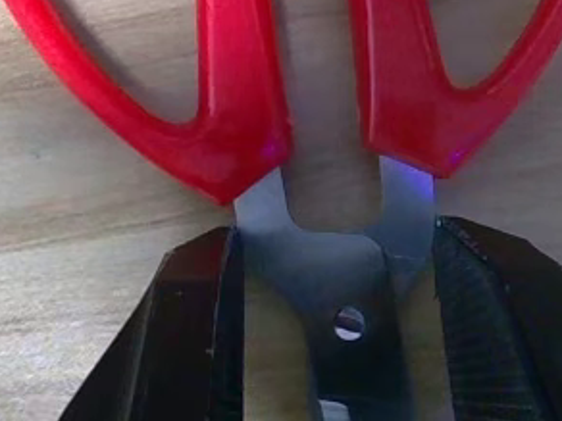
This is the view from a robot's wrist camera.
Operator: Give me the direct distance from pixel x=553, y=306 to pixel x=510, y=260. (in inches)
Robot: Somewhere around 0.5 inches.
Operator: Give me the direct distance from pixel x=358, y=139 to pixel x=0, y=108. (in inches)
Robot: Somewhere around 1.9 inches.
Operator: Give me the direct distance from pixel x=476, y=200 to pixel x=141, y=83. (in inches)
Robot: Somewhere around 1.9 inches.
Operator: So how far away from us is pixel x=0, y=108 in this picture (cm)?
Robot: Roughly 10.3 centimetres from the viewpoint.
